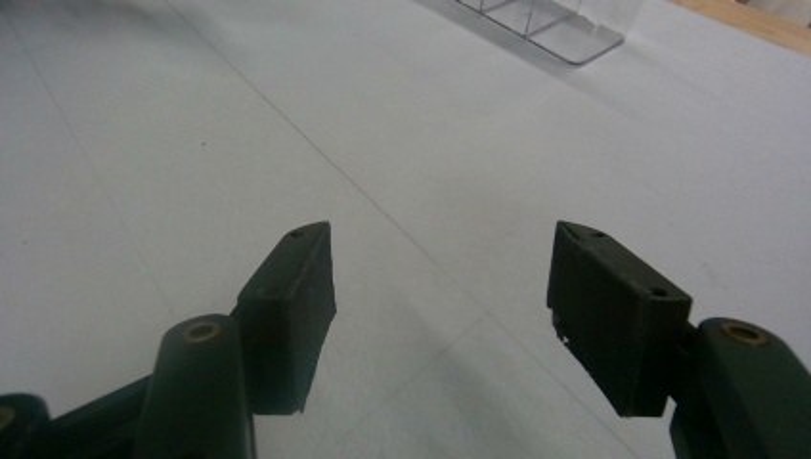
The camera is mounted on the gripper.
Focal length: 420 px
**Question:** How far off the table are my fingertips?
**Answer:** 53mm

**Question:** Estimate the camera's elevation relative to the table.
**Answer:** 147mm

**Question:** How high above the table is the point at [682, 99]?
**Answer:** 0mm

